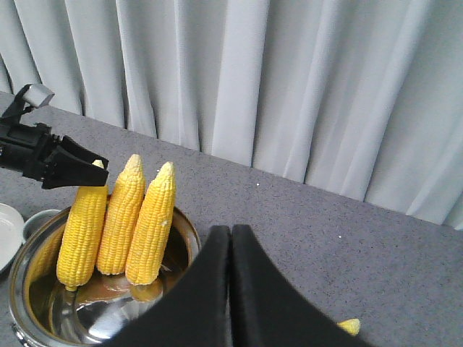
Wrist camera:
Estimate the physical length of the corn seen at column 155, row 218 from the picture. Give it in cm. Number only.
17.8
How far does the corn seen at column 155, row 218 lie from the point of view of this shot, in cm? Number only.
48.9
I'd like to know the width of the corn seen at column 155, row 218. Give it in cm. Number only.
4.5
